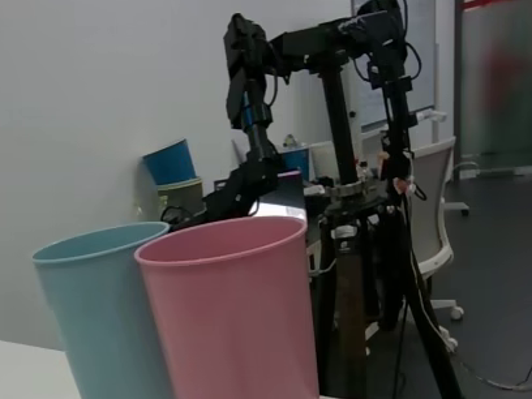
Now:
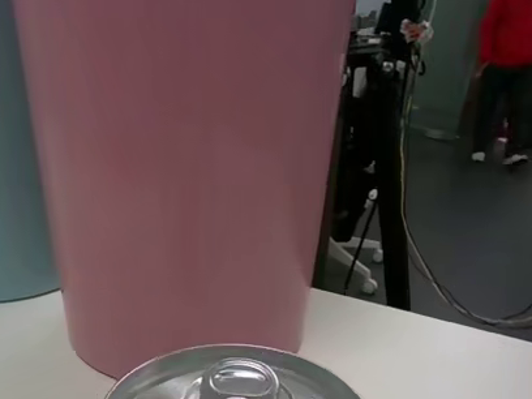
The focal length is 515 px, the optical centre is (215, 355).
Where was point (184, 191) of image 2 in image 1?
[236, 381]
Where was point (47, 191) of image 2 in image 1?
[173, 381]
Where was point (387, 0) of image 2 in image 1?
[386, 156]
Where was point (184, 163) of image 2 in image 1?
[234, 370]
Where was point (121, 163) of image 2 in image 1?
[207, 373]
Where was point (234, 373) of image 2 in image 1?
out of view
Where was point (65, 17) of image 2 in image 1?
[177, 322]
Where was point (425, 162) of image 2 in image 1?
[501, 206]
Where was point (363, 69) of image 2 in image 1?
[372, 214]
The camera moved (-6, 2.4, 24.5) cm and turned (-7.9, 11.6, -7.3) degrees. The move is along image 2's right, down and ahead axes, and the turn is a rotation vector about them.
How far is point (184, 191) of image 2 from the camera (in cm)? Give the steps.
In image 1: (236, 381)
Lens distortion: small
Corrected for the turn = (236, 381) rotated by (7.9, -11.6, 7.3) degrees = (132, 305)
Parallax in y = 305 - 191 = 114 px
Pixels from centre = 305 - 355 = -50 px
Depth = (focal length * move down - pixels from centre * move ahead) / parallax = (515 * 2.4 - (-50) * 24.5) / 114 = (1236 - (-1225)) / 114 = 2461 / 114 = 21.6 cm
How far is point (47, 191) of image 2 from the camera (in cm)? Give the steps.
In image 1: (173, 381)
Lens distortion: small
Corrected for the turn = (173, 381) rotated by (7.9, -11.6, 7.3) degrees = (66, 297)
Parallax in y = 297 - 191 = 106 px
Pixels from centre = 297 - 355 = -58 px
Depth = (focal length * move down - pixels from centre * move ahead) / parallax = (515 * 2.4 - (-58) * 24.5) / 106 = (1236 - (-1421)) / 106 = 2657 / 106 = 25.1 cm
